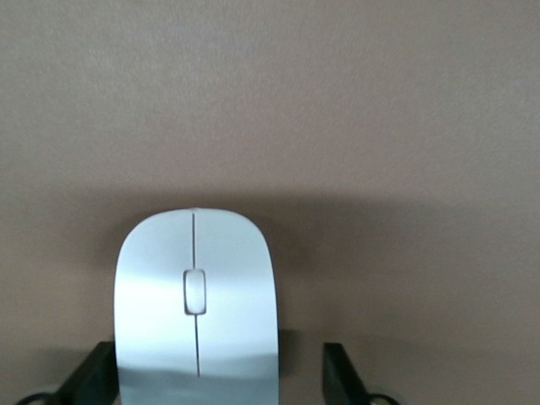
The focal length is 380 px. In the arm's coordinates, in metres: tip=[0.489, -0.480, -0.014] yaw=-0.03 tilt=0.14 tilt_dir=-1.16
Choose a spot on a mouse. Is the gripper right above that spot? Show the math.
Mouse: at (196, 331)
Where the gripper would land: (220, 355)
Error right in the image ≈ -0.009 m
Error up in the image ≈ 0.026 m
Image right, in the arm's axes = (cos(yaw), sin(yaw)) = (cos(-0.03), sin(-0.03)) = (1.000, -0.030)
Image up, in the arm's axes = (-sin(yaw), cos(yaw)) = (0.030, 1.000)
Move = error right · image right + error up · image up = -0.009 · (1.000, -0.030) + 0.026 · (0.030, 1.000) = (-0.008, 0.026) m
Goal = tip + move = (0.489, -0.480) + (-0.008, 0.026) = (0.481, -0.454) m
Length of the move = √((-0.008)² + 0.026²) = 0.027 m
Lined up (within 0.02 m)? 0.027 ≥ 0.02, so no
